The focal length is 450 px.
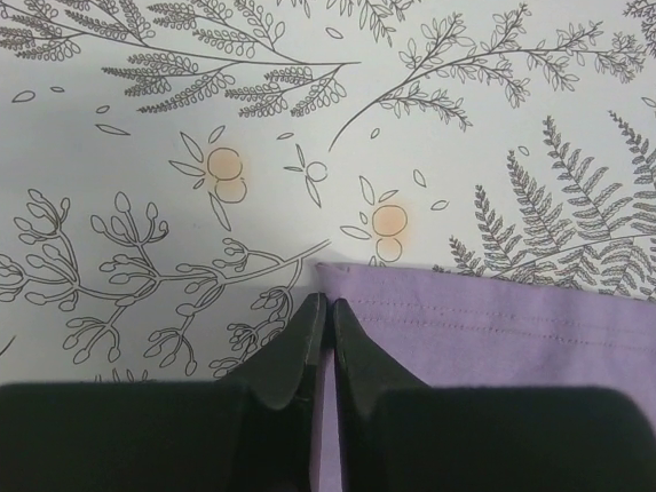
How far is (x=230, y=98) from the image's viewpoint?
138 millimetres

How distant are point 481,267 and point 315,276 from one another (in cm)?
6.3

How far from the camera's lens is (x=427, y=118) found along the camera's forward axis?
15.4 centimetres

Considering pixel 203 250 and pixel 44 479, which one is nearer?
pixel 44 479

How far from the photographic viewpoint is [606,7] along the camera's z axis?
0.541 ft

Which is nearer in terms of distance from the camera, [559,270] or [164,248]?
[164,248]

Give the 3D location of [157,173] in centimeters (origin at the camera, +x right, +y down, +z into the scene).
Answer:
(-5.2, -2.2, 13.6)

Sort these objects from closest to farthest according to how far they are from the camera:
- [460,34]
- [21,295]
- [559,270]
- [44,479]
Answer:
[44,479] < [21,295] < [460,34] < [559,270]

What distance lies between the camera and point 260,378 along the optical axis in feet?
0.265

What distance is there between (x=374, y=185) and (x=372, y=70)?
0.123ft

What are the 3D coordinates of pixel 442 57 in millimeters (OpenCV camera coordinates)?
(39, -64, 152)

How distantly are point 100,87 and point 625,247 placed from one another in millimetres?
200

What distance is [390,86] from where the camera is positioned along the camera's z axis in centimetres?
15.0

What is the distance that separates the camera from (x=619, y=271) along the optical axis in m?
0.181

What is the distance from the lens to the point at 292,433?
0.048 meters

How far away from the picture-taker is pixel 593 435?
0.031m

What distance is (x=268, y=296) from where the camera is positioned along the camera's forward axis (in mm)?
149

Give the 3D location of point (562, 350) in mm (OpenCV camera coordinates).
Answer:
(94, 42, 177)

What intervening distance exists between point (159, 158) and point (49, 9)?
4.8cm

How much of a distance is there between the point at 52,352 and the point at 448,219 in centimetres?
13.6

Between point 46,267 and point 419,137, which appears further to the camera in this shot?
point 419,137

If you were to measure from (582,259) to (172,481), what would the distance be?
0.184 meters

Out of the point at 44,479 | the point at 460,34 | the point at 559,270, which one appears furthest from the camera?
the point at 559,270
